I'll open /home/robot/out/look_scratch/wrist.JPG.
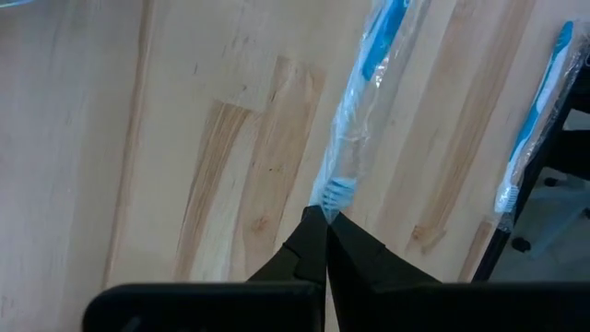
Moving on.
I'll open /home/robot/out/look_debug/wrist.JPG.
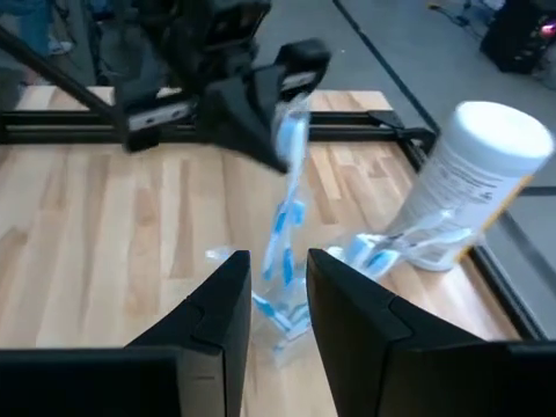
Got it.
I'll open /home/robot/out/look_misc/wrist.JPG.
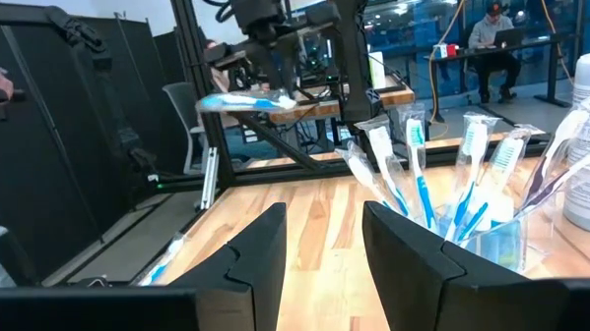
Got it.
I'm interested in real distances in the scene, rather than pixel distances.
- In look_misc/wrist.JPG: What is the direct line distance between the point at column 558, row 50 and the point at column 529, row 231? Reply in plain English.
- Somewhere around 517.4 centimeters.
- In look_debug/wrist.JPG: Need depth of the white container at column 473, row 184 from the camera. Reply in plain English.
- Approximately 43.8 centimeters.
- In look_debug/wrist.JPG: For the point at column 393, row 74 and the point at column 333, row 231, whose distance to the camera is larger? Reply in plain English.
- My answer is the point at column 393, row 74.
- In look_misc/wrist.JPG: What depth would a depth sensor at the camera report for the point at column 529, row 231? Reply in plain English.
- The point at column 529, row 231 sits about 42.0 centimeters away.
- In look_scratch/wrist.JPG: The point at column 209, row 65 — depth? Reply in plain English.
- The camera is 23.4 centimeters from the point at column 209, row 65.
